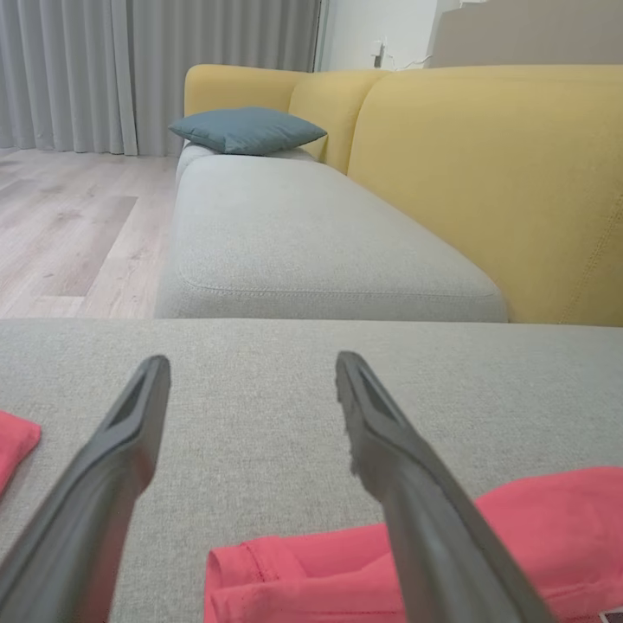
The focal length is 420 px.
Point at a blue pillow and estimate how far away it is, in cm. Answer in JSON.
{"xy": [247, 130], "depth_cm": 158.2}
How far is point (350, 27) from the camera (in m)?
2.46
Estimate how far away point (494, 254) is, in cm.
76.8
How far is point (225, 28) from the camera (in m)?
3.15
